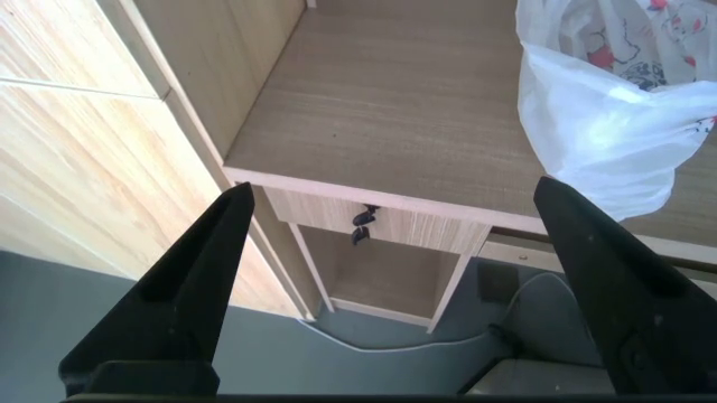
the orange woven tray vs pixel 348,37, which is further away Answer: No orange woven tray in this image
